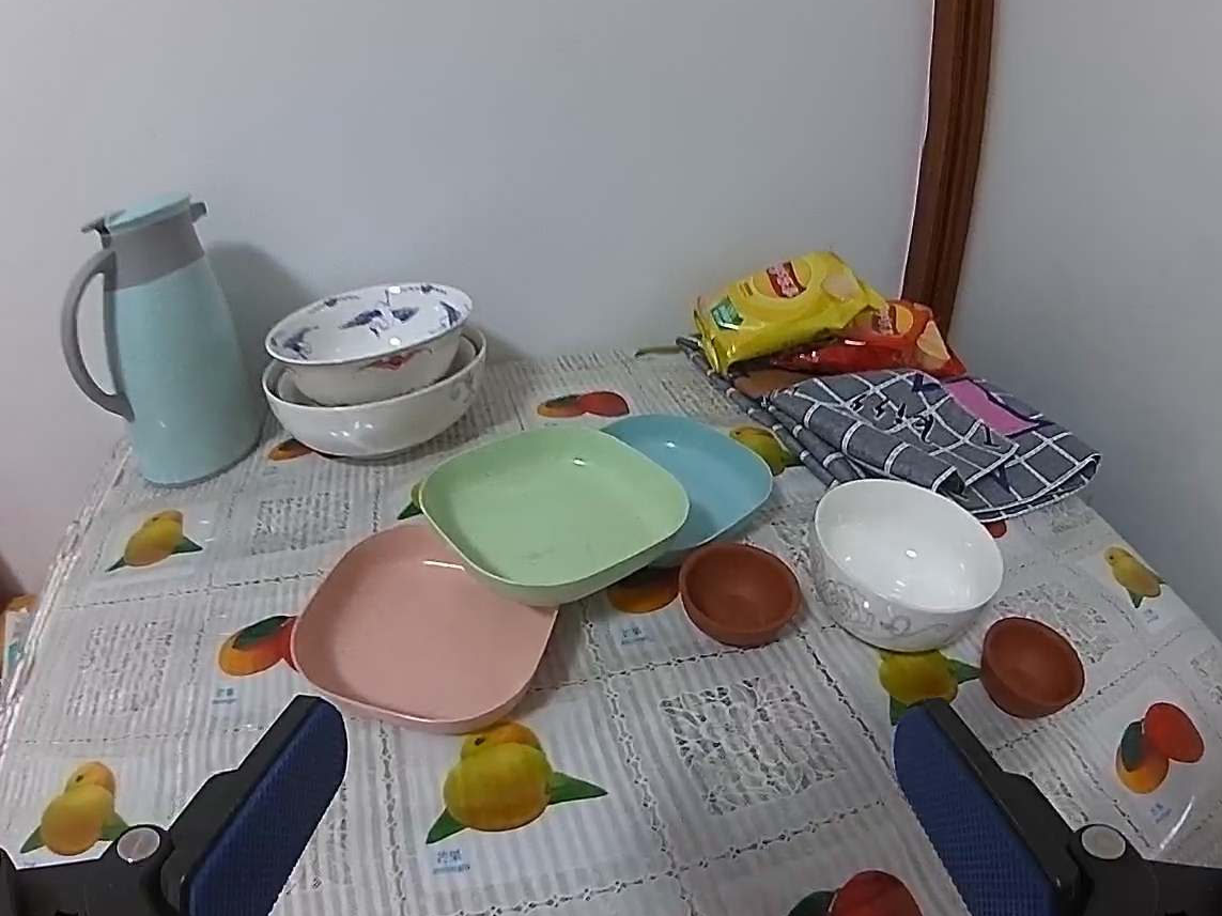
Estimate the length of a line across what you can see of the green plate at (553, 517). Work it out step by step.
Actual size ~ 13.3 cm
Opposite edges: (461, 556), (651, 460)
Apparent size = sqrt((651 - 461)**2 + (556 - 460)**2) = 213 px
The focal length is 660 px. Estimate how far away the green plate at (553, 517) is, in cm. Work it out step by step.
Distance = focal length * actual size / apparent size = 660 * 13.3 / 213 = 41.2 cm
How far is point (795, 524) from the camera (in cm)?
46.2
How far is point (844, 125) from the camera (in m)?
0.64
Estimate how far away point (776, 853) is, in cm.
26.9
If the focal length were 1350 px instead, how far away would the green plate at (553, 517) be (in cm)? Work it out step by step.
Distance = focal length * actual size / apparent size = 1350 * 13.3 / 213 = 84.3 cm
